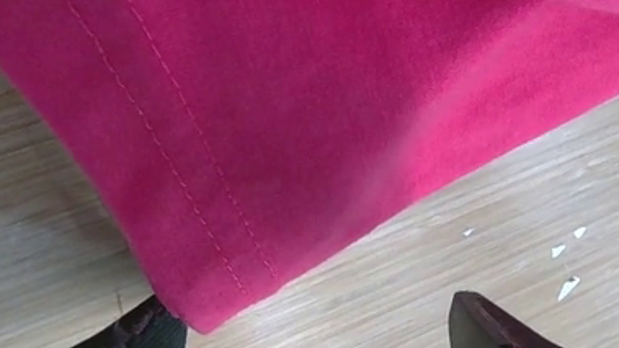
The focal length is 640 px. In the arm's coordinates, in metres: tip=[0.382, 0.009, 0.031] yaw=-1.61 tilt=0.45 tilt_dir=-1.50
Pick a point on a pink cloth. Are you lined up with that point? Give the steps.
Pink cloth: pixel (278, 28)
Spot straight below the gripper: (289, 241)
Gap right in the picture ≈ -0.006 m
Gap up in the picture ≈ 0.069 m
Picture right, in the arm's axes = (cos(yaw), sin(yaw)) = (cos(-1.61), sin(-1.61)) = (-0.039, -0.999)
Picture up, in the arm's axes = (-sin(yaw), cos(yaw)) = (0.999, -0.039)
Move = gap right × picture right + gap up × picture up = -0.006 × (-0.039, -0.999) + 0.069 × (0.999, -0.039) = (0.069, 0.003) m
New position = tip + move = (0.382, 0.009) + (0.069, 0.003) = (0.451, 0.012) m
Distance to move = √(0.069² + 0.003²) = 0.069 m
Lined up (within 0.02 m)? 0.069 ≥ 0.02, so no
